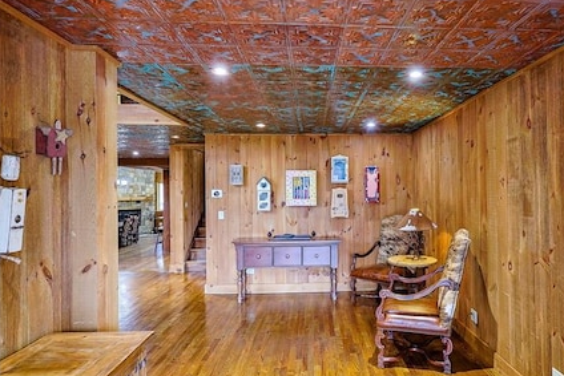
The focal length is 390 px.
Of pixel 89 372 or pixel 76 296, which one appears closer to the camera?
pixel 89 372

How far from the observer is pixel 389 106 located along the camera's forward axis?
13.1ft

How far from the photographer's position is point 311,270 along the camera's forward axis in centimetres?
599

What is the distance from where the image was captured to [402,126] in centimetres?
521

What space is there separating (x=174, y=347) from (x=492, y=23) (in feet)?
12.7

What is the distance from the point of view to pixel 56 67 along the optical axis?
232cm

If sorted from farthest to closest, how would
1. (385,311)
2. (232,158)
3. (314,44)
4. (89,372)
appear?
(232,158)
(385,311)
(314,44)
(89,372)

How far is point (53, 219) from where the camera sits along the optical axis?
2.28m

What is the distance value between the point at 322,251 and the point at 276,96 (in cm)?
263

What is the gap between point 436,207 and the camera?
4659 millimetres

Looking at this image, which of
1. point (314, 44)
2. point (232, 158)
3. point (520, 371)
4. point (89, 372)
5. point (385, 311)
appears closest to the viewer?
point (89, 372)

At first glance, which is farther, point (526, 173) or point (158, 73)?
point (158, 73)

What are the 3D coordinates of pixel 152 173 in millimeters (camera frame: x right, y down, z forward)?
(-5218, -608, 16979)

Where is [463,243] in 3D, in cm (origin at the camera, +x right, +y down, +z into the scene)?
(159, 49, 317)

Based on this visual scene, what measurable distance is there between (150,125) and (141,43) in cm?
353

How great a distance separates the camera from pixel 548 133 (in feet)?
7.47

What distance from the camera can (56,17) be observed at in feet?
6.67

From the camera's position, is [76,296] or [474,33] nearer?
[474,33]

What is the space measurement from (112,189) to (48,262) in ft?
1.80

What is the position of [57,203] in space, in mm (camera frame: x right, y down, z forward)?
(-1192, 87, 2305)

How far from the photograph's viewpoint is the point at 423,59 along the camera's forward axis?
2.37 metres

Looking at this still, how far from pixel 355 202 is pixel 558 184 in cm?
382

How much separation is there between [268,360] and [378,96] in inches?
104
